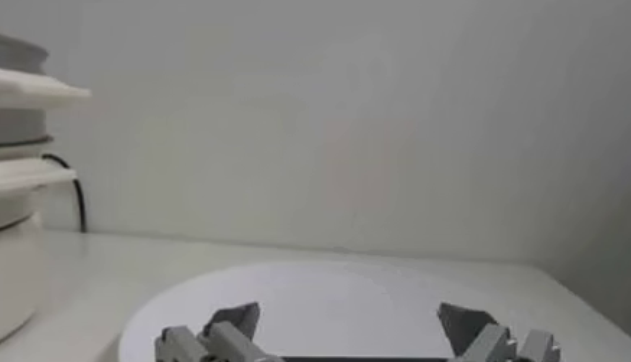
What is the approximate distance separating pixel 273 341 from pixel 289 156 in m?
0.307

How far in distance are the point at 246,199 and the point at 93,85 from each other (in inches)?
9.99

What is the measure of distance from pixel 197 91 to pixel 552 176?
0.492 meters

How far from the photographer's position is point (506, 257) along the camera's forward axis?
653 mm

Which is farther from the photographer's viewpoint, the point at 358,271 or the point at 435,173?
the point at 435,173

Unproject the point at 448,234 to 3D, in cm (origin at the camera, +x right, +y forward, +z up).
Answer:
(18.5, 65.1, -7.5)

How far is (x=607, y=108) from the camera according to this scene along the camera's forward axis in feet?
2.012

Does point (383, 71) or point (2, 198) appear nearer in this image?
point (2, 198)

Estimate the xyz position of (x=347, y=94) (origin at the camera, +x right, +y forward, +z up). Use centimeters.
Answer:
(4.2, 62.8, 11.3)

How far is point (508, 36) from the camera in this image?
60.5 centimetres

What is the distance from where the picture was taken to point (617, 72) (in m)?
0.605

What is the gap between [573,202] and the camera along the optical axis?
636 millimetres

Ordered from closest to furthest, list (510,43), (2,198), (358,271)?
(2,198)
(358,271)
(510,43)

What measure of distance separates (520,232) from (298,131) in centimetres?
33.8

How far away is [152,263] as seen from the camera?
1.848 feet

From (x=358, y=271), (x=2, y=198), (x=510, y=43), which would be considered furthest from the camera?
(x=510, y=43)

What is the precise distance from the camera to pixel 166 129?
647mm

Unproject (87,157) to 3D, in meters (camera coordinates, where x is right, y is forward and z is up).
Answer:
(-0.314, 0.659, 0.031)

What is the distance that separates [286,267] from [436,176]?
264 mm

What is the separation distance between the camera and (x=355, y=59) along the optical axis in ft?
2.034

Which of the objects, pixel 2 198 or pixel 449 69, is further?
pixel 449 69

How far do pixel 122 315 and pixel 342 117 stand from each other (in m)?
0.361

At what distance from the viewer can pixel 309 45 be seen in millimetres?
621
